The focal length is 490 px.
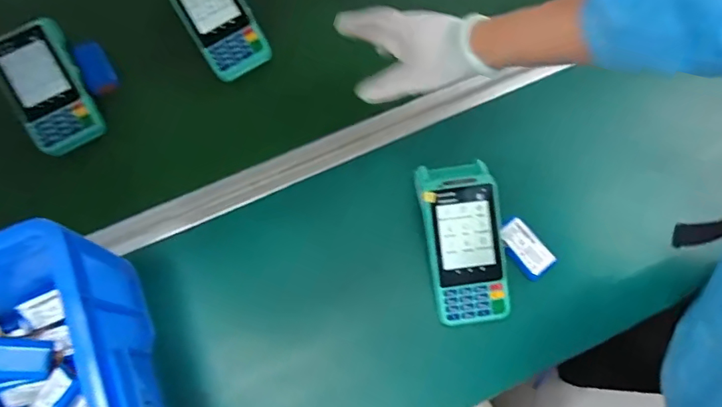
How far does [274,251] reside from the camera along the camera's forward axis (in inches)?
21.59

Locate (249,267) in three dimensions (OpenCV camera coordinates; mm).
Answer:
(-123, 71, 542)

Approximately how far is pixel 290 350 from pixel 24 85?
43.9 centimetres

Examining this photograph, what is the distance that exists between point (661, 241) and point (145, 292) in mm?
580

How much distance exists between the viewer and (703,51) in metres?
0.337

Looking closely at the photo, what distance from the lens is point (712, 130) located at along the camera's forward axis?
535 millimetres

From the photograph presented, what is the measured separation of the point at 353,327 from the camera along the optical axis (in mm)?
525

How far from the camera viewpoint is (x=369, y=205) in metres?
0.568

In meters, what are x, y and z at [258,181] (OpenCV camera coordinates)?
(-0.121, -0.026, 0.574)

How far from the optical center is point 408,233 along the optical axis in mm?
564

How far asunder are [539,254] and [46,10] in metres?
1.023

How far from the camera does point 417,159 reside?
56.9cm

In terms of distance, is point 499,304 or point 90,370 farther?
point 499,304

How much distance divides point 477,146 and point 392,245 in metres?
0.151

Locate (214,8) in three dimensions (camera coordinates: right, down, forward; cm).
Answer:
(-18.3, -24.3, 60.9)

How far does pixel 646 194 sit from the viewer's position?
21.99 inches

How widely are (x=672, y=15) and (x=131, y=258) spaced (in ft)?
1.797

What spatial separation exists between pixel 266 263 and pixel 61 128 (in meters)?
0.297

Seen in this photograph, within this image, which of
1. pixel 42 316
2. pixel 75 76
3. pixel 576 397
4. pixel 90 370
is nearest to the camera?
pixel 90 370

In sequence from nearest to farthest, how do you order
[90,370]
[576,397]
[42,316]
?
[90,370] < [42,316] < [576,397]

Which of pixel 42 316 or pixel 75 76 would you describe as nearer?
pixel 42 316

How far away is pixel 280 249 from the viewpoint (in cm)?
55.0

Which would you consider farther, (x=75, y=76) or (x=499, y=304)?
(x=75, y=76)
